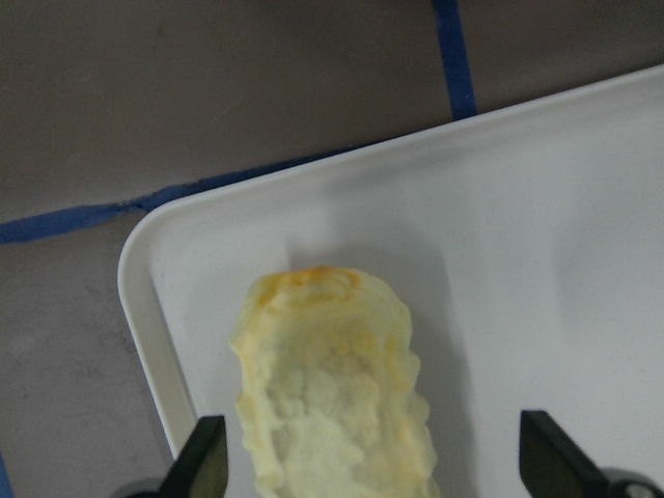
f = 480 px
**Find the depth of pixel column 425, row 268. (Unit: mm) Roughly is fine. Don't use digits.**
Two hundred one millimetres

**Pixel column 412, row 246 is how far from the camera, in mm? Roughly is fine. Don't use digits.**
Two hundred millimetres

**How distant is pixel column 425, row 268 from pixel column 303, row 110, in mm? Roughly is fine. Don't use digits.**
Eighty-two millimetres

